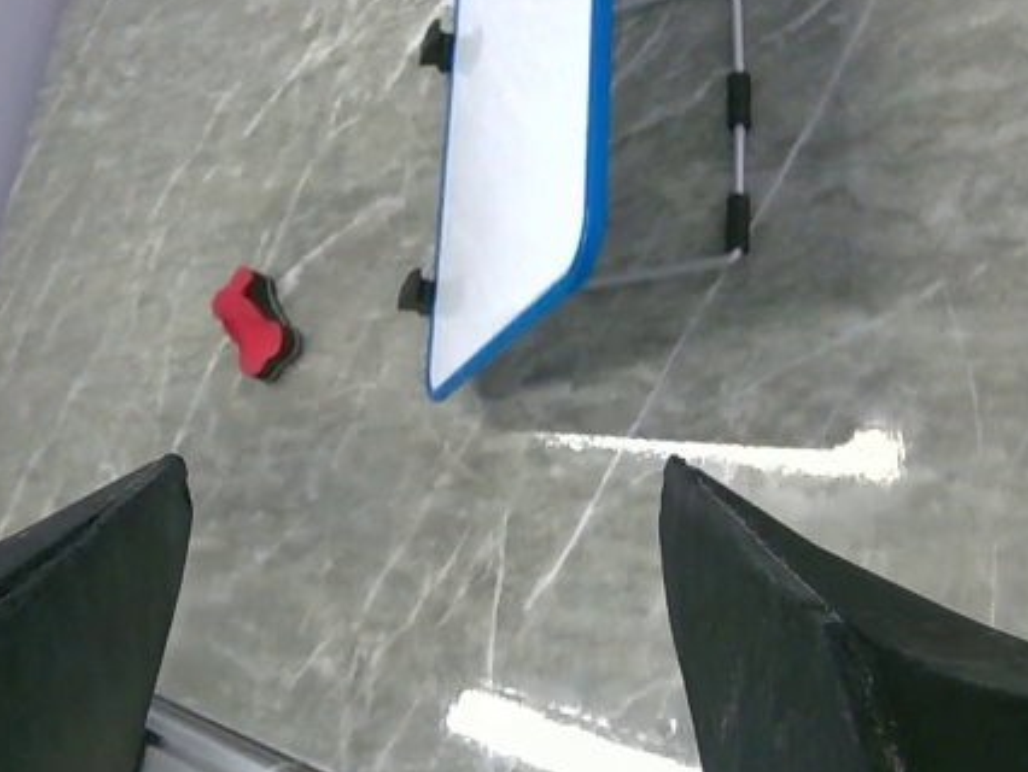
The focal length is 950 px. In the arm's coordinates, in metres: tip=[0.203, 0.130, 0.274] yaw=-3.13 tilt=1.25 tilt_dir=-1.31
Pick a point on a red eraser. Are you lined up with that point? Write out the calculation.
Red eraser: at (249, 310)
Going straight down, the gripper lands at: (867, 584)
Offset right in the picture ~ -0.328 m
Offset up in the picture ~ 0.172 m
Picture right, in the arm's axes = (cos(yaw), sin(yaw)) = (cos(-3.13), sin(-3.13)) = (-1.000, -0.012)
Picture up, in the arm's axes = (-sin(yaw), cos(yaw)) = (0.012, -1.000)
Move = offset right * picture right + offset up * picture up = -0.328 * (-1.000, -0.012) + 0.172 * (0.012, -1.000) = (0.330, -0.168) m
Goal = tip + move = (0.203, 0.130) + (0.330, -0.168) = (0.533, -0.038) m
Length of the move = sqrt(0.330**2 + (-0.168)**2) = 0.370 m
Lined up (within 0.02 m)? 0.370 >= 0.02, so no
